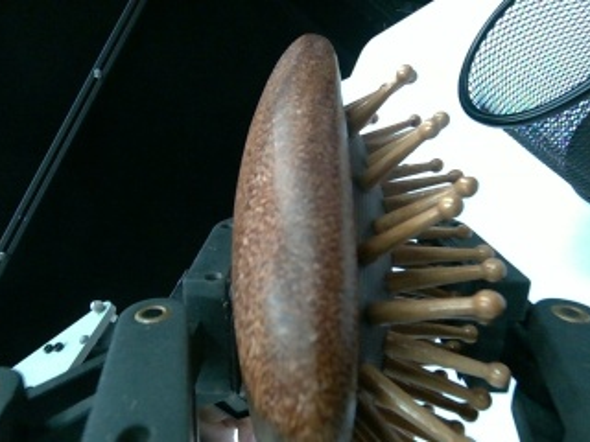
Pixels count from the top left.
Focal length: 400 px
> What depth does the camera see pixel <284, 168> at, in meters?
About 0.063 meters
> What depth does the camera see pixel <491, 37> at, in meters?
About 0.200 meters
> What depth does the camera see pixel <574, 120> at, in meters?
About 0.152 meters
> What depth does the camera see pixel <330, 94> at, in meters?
About 0.070 meters
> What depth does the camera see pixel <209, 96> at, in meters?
About 1.315 meters
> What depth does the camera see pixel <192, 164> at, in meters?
About 1.302 meters
